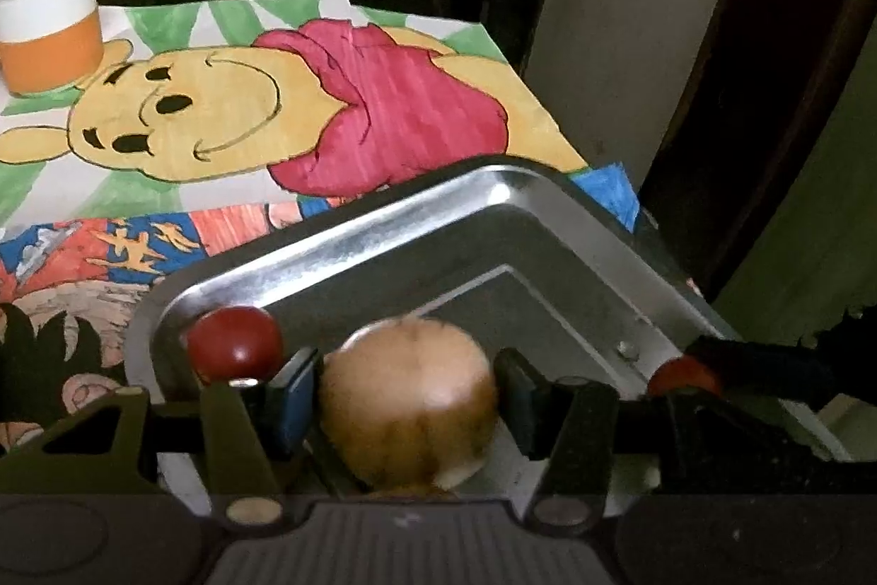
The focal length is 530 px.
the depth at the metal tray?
228 mm
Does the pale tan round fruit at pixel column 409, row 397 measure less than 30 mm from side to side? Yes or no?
no
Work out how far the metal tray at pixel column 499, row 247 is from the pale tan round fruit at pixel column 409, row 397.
118 mm
